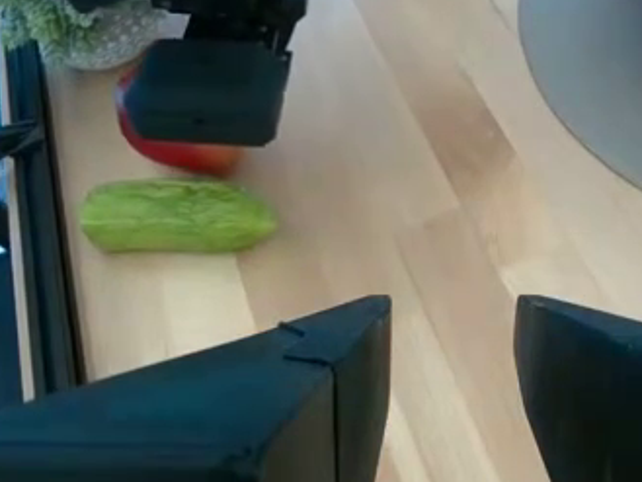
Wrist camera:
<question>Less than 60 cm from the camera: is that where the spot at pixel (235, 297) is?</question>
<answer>yes</answer>
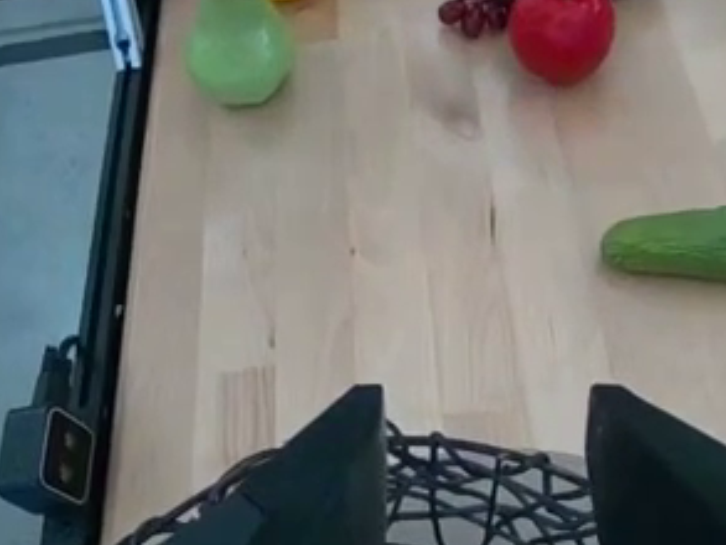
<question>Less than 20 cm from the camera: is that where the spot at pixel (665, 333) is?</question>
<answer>no</answer>
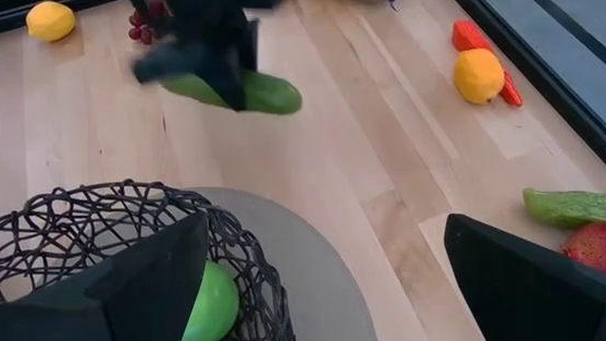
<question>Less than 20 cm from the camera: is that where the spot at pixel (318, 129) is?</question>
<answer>no</answer>
